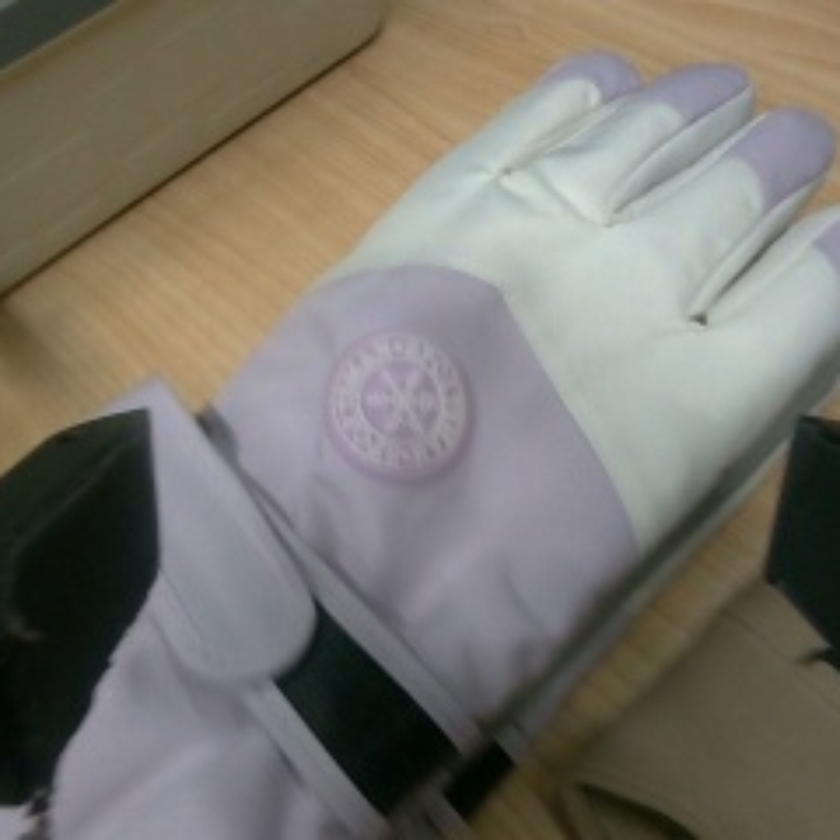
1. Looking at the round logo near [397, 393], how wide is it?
3 centimeters
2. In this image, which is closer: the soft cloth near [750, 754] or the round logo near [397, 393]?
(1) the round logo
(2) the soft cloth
(1) the round logo
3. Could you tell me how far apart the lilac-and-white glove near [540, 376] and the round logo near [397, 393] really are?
3 centimeters
